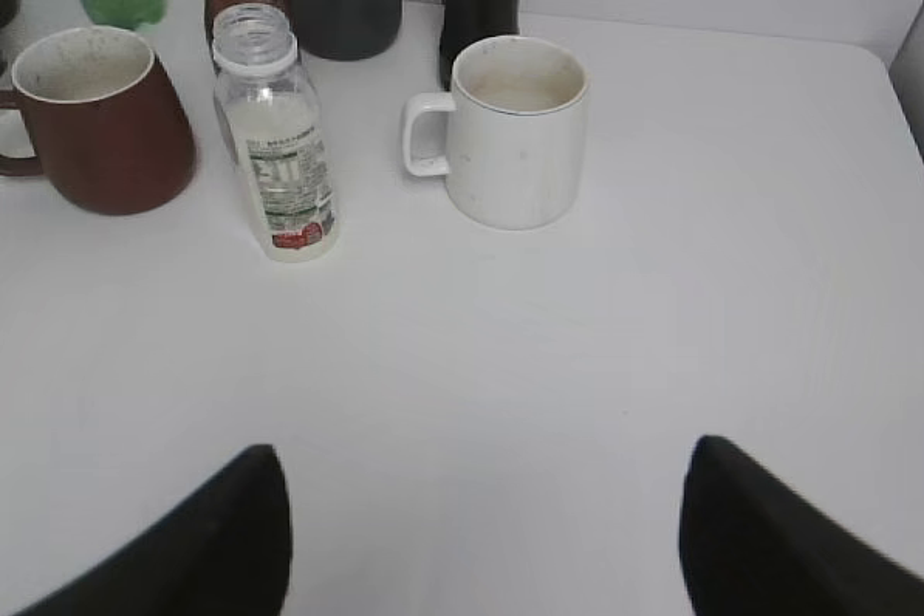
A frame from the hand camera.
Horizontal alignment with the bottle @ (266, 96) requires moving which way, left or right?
Left.
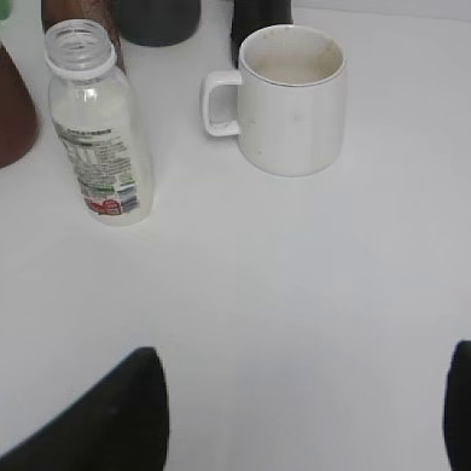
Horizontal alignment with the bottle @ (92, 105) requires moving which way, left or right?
Left.
